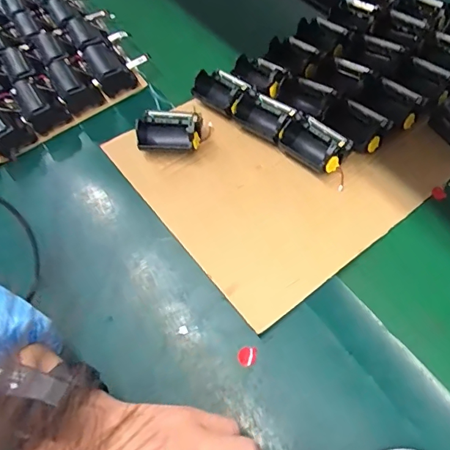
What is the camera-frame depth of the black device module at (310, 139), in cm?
49.4
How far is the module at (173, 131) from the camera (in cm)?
51.6
